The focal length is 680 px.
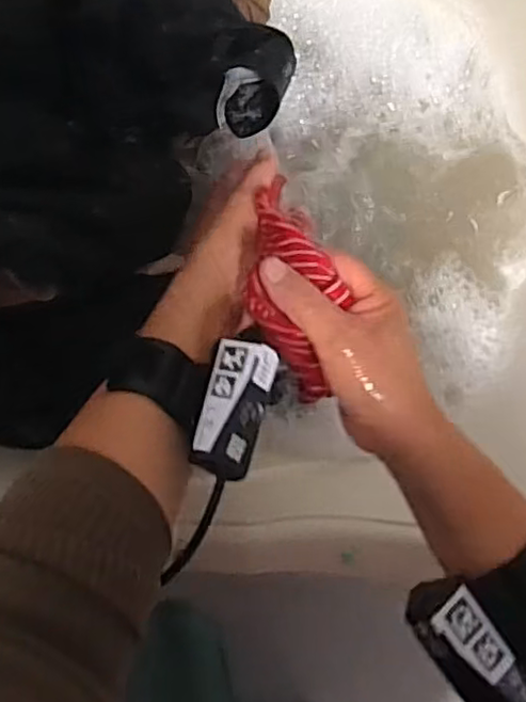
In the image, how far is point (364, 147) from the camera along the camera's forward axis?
23.31 inches

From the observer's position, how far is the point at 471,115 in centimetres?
61.6

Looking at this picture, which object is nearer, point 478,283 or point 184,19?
point 184,19

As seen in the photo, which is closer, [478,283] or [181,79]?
[181,79]

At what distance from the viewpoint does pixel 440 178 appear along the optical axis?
0.609 meters

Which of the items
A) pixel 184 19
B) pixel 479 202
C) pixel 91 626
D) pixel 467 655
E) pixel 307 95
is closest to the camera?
pixel 91 626

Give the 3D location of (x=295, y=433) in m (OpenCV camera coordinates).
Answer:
(0.024, 0.063, 0.602)

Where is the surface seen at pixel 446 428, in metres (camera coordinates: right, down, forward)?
(0.097, 0.037, 0.396)

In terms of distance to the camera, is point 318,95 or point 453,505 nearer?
point 453,505

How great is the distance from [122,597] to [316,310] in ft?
0.559

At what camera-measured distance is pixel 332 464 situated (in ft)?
1.993

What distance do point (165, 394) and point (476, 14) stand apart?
1.451 feet

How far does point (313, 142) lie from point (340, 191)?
50 millimetres

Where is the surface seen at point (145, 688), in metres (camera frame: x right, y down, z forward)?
(-0.105, 0.280, 0.646)

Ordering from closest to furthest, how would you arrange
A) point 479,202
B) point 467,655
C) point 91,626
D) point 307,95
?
1. point 91,626
2. point 467,655
3. point 307,95
4. point 479,202

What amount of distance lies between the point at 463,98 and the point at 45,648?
1.786ft

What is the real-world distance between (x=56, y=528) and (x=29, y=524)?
0.041 feet

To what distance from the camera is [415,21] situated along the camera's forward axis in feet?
1.853

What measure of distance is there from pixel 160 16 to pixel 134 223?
0.492ft

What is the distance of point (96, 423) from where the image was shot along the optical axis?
367mm

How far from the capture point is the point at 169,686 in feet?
2.179

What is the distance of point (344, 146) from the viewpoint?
0.588 meters

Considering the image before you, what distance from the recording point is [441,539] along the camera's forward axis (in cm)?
40.9
